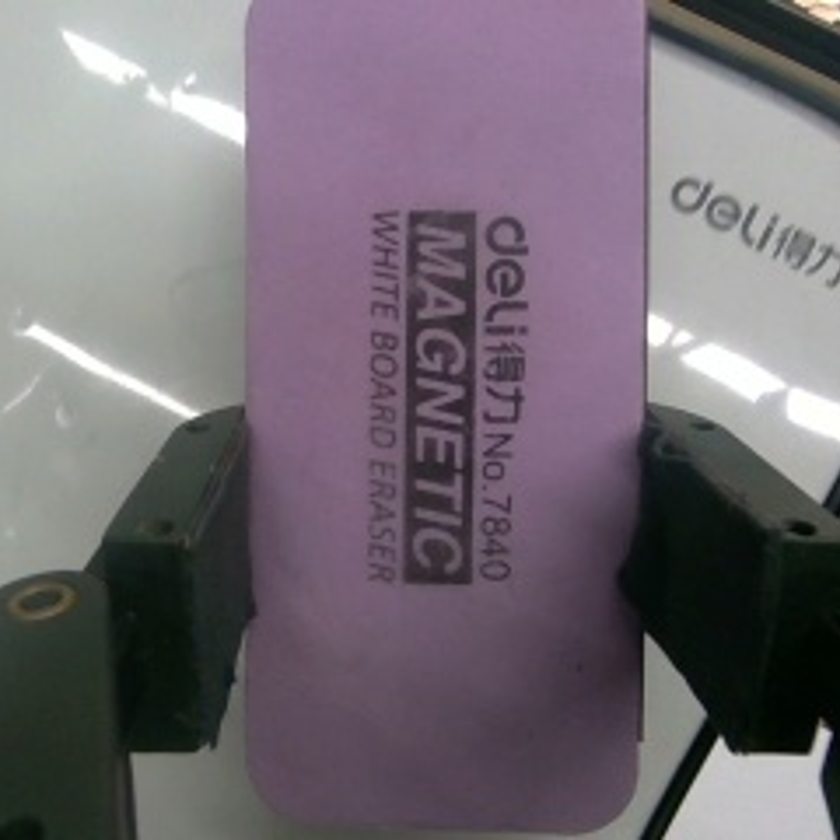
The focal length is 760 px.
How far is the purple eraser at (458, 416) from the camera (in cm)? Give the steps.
Actual size: about 4.9 cm
Edge pixels: (250, 416), (642, 416)
Size in the image = 642 - 250 = 392 px
Distance = focal length * actual size / size in the image = 760 * 4.9 / 392 = 9.5 cm
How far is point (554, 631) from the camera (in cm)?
9.6
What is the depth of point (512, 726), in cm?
9.8
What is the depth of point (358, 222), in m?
0.093
